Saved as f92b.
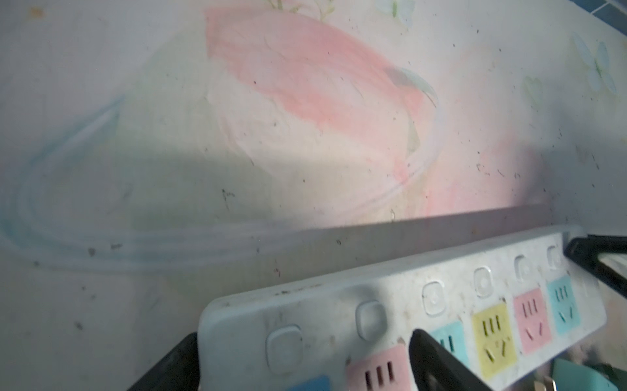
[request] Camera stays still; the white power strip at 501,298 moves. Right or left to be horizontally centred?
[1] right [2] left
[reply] [2]
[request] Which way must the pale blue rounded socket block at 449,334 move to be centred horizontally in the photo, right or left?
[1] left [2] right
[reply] [1]
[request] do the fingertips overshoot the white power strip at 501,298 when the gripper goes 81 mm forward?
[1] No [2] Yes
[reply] [2]
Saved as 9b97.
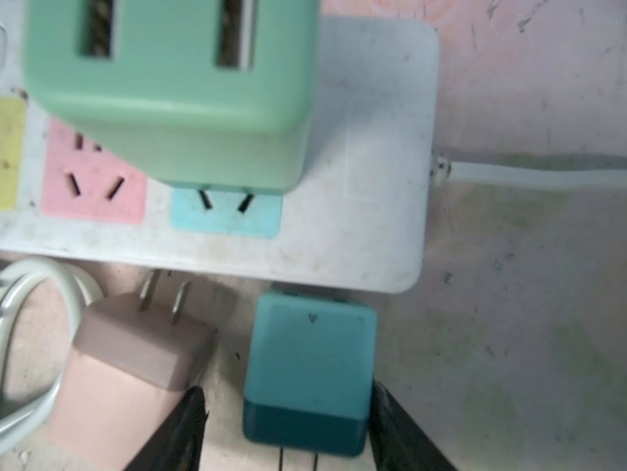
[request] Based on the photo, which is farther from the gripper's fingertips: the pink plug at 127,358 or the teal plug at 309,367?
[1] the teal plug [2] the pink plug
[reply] [2]
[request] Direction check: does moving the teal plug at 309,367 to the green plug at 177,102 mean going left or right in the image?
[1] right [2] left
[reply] [2]
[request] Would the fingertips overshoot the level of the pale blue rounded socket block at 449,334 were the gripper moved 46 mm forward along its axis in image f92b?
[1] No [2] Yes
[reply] [2]
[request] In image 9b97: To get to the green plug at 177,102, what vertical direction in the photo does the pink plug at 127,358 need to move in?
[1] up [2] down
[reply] [1]
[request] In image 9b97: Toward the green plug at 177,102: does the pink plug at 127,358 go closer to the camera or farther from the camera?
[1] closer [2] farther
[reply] [1]
